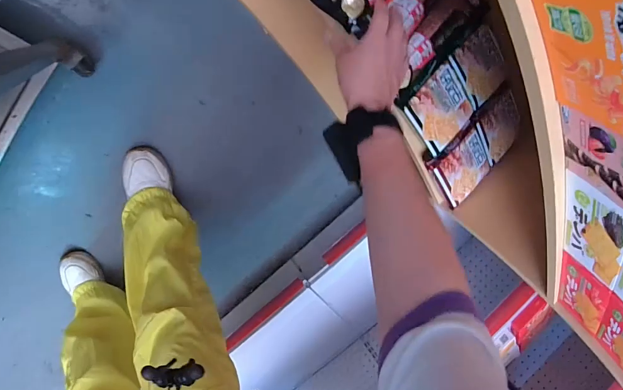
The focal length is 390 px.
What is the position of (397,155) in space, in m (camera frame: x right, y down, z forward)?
(0.079, -0.037, 0.350)

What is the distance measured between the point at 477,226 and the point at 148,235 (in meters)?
0.650

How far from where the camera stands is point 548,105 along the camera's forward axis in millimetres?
280

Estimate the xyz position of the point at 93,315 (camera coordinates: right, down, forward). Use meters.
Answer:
(-0.495, 0.264, 0.747)

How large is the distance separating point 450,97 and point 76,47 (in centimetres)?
64.4

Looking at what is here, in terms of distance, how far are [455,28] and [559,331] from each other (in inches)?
34.97

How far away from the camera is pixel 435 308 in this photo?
271 mm

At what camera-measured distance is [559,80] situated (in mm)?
260

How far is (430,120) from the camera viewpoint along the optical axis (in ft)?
2.027

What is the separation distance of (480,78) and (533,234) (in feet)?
0.953

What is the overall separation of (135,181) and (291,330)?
1.916 ft

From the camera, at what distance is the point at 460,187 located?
2.401ft

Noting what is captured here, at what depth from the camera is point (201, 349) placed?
475 millimetres

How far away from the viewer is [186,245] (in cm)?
71.7

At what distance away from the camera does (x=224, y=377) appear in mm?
458

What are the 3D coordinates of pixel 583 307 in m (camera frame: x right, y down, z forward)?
(0.405, 0.131, 0.443)

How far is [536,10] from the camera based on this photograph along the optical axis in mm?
227
